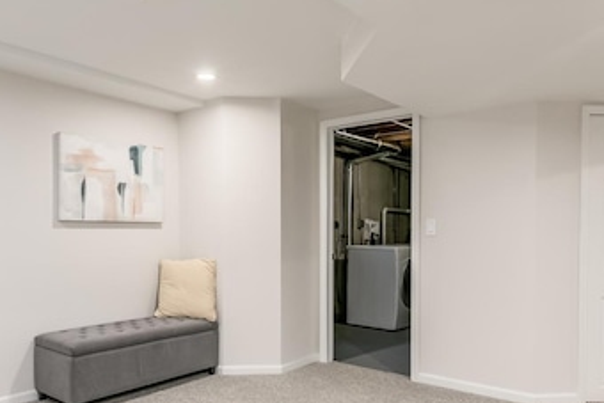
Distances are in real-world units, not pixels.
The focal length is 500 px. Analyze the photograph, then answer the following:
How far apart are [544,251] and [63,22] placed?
3215 mm

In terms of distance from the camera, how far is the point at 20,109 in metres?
3.15

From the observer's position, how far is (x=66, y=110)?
3.41 m

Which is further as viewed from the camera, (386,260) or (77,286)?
(386,260)

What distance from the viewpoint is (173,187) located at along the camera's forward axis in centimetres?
416

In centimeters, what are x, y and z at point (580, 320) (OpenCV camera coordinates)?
(183, 81, 350)

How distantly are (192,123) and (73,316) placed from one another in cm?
182

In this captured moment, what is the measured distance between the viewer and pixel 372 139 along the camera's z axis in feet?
19.4

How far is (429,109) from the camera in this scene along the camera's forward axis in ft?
12.0

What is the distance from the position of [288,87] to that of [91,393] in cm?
249

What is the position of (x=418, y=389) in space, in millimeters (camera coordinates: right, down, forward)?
(828, 1379, 3656)

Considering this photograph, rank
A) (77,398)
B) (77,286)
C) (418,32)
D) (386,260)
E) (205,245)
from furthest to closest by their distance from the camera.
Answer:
(386,260)
(205,245)
(77,286)
(77,398)
(418,32)

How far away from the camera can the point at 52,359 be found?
2.93 m

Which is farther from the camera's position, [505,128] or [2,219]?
[505,128]

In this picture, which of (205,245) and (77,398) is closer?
(77,398)

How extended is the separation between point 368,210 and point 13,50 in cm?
498

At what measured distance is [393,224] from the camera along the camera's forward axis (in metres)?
7.39

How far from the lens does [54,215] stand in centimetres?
329

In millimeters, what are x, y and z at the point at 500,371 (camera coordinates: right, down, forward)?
(1342, 1186, 3532)

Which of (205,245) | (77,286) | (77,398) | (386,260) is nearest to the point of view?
(77,398)

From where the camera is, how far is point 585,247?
353 centimetres

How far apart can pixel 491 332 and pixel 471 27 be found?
221 centimetres

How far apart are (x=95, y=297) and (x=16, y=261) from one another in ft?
2.11
